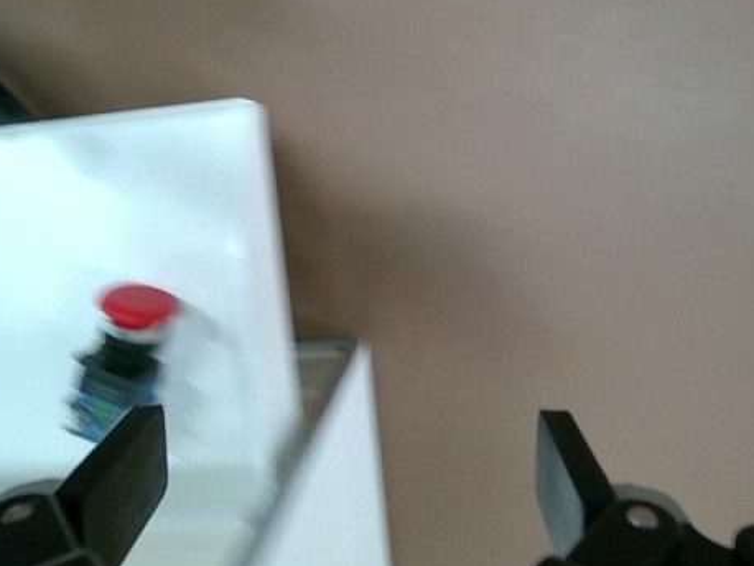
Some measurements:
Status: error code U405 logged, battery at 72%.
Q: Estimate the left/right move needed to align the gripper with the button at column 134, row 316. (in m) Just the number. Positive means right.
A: -0.120
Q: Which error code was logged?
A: Error code U405.
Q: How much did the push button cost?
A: I can't tell its price from the photo.
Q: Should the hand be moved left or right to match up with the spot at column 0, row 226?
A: left
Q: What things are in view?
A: I can see a red push button with a dark base, a white container, another white-sided object beside it, a brownish surface and two black gripper fingers.
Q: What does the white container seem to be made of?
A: It seems to be made of smooth, glossy plastic.
